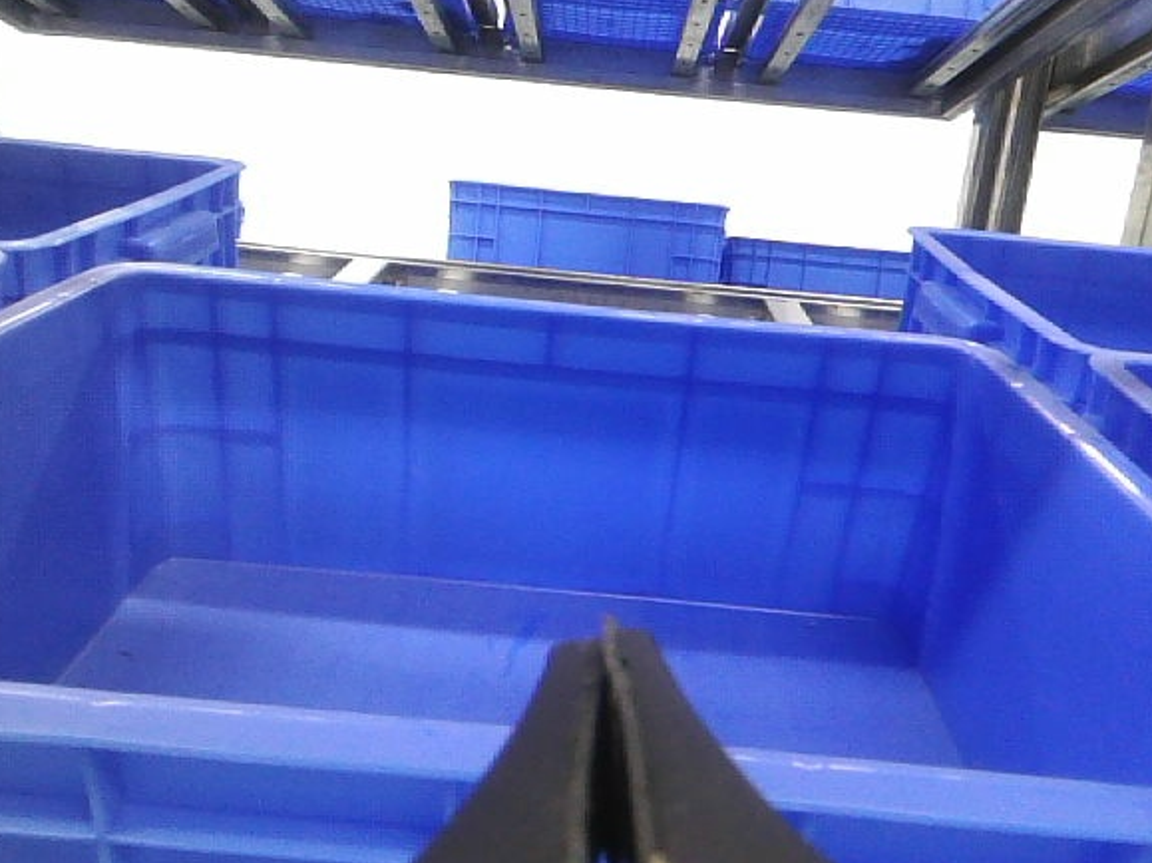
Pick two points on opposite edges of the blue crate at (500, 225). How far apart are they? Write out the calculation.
Actual span ≈ 42.3 cm
Opposite edges: (451, 219), (722, 245)
Span in the image = √((722 − 451)² + (245 − 219)²) = 272 px
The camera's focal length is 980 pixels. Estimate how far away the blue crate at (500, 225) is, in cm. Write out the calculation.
Distance from the camera = focal length × actual span / span in the image = 980 × 42.3 / 272 = 152.4 cm
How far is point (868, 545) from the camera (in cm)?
51.8
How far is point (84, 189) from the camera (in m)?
0.783
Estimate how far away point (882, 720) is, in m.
0.459
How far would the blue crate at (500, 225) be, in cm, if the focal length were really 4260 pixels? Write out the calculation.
Distance from the camera = focal length × actual span / span in the image = 4260 × 42.3 / 272 = 662.5 cm
